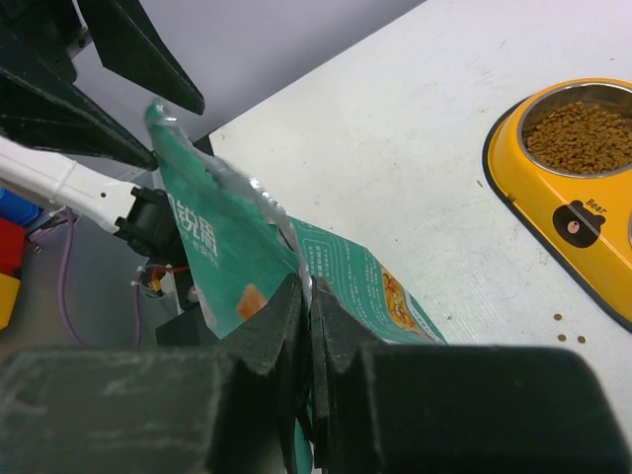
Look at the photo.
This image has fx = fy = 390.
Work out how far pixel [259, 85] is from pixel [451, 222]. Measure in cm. ~49.1cm
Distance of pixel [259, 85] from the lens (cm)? Around 77.9cm.
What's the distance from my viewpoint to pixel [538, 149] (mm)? Looks like 465mm.
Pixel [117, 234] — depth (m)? That's 0.527m.
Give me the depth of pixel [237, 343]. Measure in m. About 0.083m from the camera.
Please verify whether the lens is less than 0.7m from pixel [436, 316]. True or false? true
